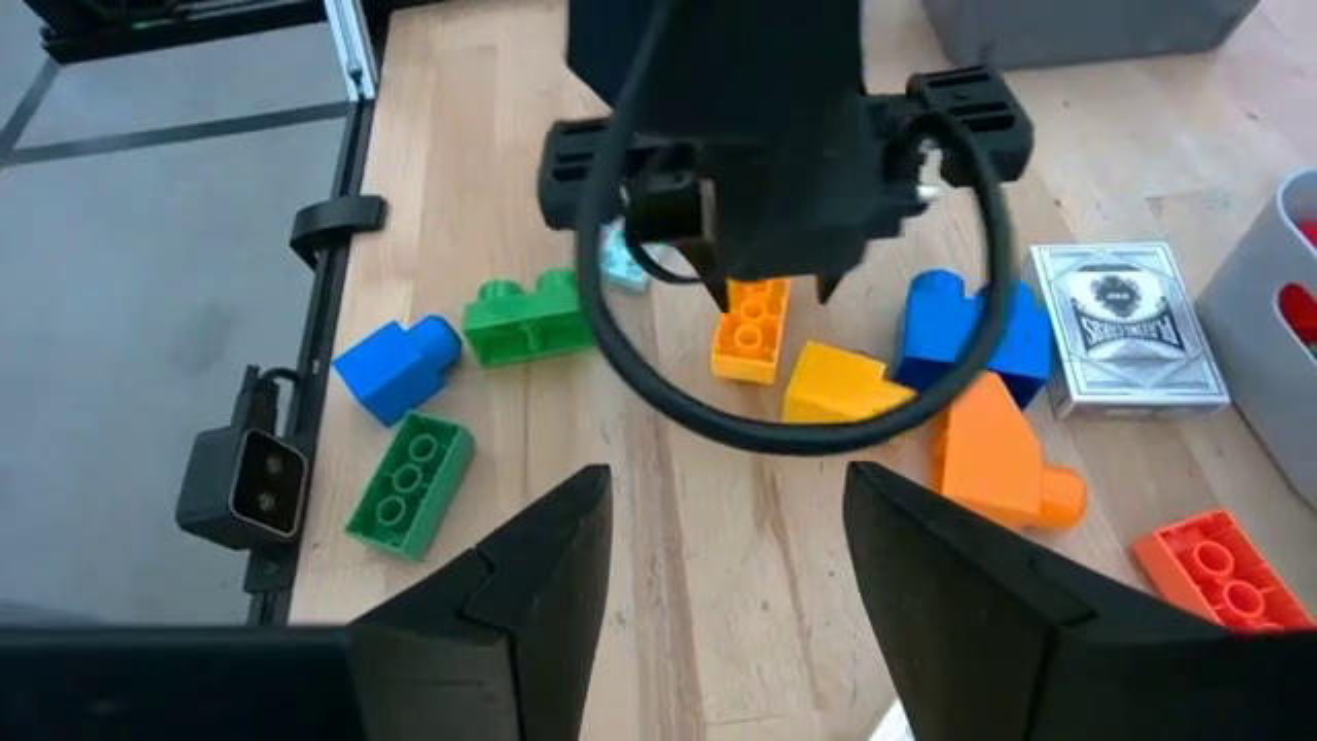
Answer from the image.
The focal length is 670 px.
Input: Based on the image, is the blue brick near 392,367 more than 0.029 m across? Reply YES or NO.
Output: YES
Input: What displacement of the green brick near 396,521, in camera-frame left/right, up/down and forward/back, would make it coincide with the blue brick near 392,367? (in m) Count right and down and forward as positive.
Output: -0.015, -0.069, 0.032
Input: Is the green brick near 396,521 less broad than 0.02 m? Reply YES or NO.
Output: NO
